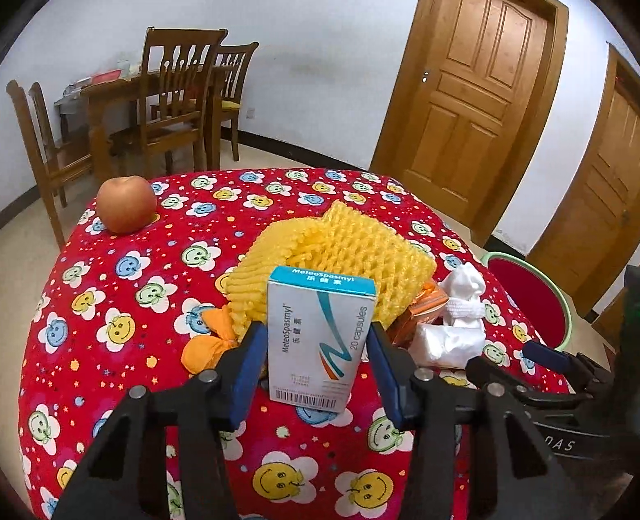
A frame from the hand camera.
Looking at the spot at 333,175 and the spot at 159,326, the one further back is the spot at 333,175.
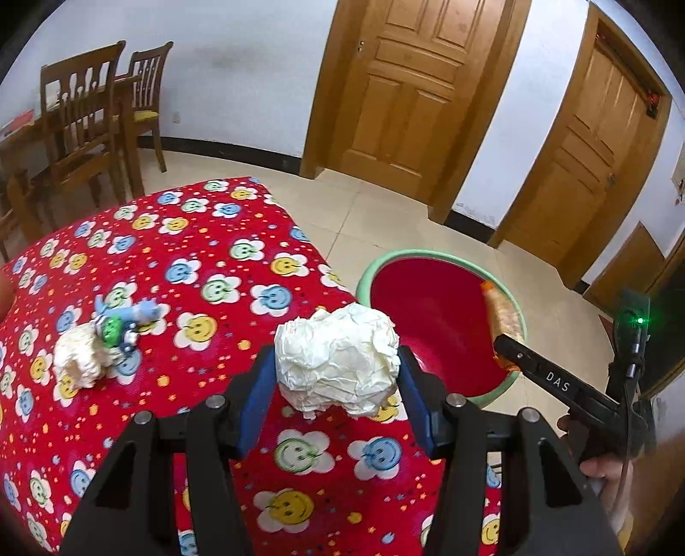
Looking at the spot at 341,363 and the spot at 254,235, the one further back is the spot at 254,235.
